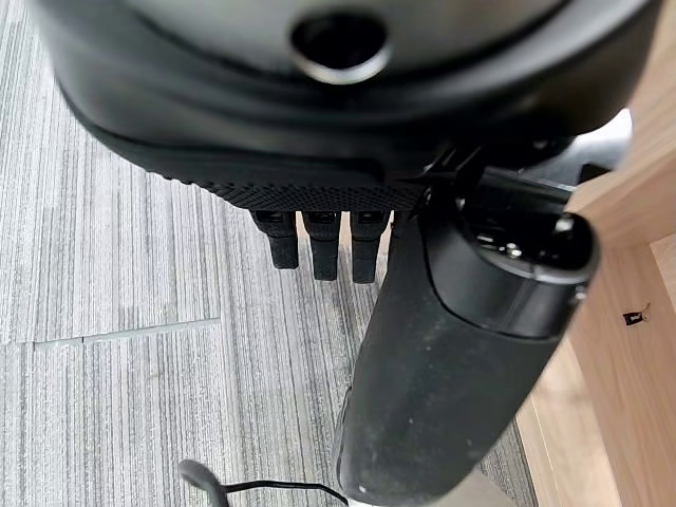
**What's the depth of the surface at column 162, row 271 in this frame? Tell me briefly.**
Looking through the camera, the surface at column 162, row 271 is about 610 millimeters away.

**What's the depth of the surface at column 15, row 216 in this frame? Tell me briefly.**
Looking through the camera, the surface at column 15, row 216 is about 603 millimeters away.

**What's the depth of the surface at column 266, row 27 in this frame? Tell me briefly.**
Looking through the camera, the surface at column 266, row 27 is about 42 millimeters away.

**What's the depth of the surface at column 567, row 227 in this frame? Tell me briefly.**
Looking through the camera, the surface at column 567, row 227 is about 60 millimeters away.

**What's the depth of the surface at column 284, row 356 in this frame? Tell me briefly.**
Looking through the camera, the surface at column 284, row 356 is about 596 millimeters away.

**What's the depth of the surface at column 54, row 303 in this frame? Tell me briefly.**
Looking through the camera, the surface at column 54, row 303 is about 571 millimeters away.

